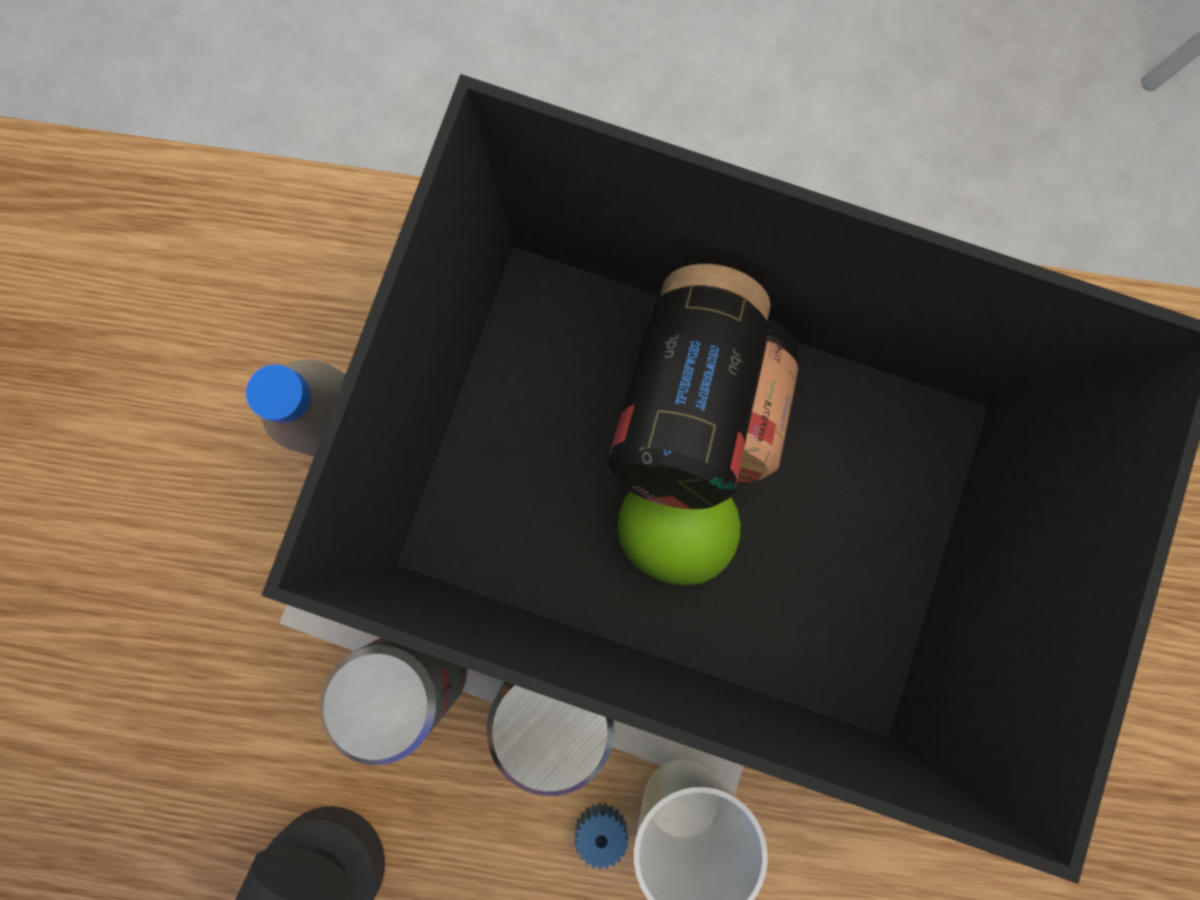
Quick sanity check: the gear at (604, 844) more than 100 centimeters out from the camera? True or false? false
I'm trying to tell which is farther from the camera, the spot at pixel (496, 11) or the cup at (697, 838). spot at pixel (496, 11)
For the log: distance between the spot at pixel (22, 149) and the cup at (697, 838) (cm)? 70.9
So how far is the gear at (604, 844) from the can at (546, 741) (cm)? 13.6
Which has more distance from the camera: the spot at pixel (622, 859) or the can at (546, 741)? spot at pixel (622, 859)
